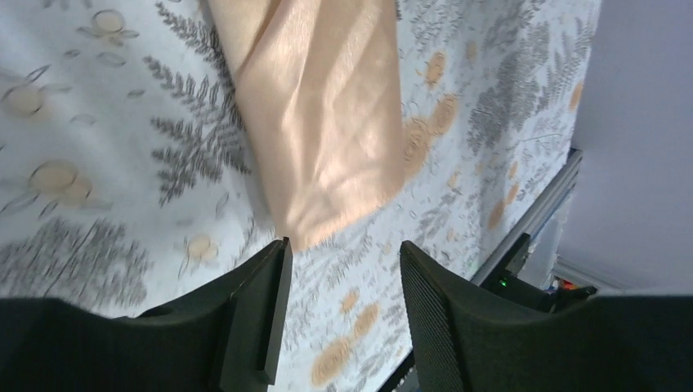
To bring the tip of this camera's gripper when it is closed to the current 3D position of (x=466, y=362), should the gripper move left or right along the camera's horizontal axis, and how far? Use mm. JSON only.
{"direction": "right", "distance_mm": 26}

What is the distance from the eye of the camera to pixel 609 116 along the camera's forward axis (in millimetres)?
557

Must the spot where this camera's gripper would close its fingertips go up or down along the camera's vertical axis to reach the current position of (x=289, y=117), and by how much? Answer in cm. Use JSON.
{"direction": "up", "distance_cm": 5.4}

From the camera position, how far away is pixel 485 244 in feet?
1.398

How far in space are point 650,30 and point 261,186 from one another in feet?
1.882

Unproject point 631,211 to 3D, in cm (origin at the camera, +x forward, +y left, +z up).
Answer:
(62.3, -50.7, -2.0)

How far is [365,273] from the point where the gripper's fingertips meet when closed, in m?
0.119

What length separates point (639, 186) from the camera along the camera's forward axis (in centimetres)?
59.0

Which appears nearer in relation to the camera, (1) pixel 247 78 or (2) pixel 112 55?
(2) pixel 112 55

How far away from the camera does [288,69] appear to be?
0.142 meters

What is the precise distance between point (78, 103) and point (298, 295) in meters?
0.150

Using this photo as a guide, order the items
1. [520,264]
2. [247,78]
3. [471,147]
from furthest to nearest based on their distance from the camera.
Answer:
1. [520,264]
2. [471,147]
3. [247,78]

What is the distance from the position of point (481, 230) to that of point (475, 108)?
163 millimetres

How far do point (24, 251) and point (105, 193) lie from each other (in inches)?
1.17

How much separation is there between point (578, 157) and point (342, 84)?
60.3cm

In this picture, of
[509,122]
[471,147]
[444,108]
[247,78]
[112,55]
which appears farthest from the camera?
[509,122]

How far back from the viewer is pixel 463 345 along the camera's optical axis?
0.232 ft

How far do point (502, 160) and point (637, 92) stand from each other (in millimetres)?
321

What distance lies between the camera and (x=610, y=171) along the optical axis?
608mm

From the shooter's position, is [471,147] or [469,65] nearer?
[469,65]

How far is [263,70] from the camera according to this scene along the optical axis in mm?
136

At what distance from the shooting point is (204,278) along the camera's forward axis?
16.6 cm

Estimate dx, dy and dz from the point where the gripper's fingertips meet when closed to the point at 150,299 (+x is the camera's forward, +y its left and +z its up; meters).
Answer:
(0.001, 0.083, -0.024)

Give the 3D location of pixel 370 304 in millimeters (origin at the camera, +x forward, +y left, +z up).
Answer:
(283, -18, -84)

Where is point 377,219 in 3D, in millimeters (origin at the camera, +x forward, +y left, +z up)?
(248, -20, -14)

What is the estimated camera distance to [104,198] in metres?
0.125

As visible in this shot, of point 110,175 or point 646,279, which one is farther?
point 646,279
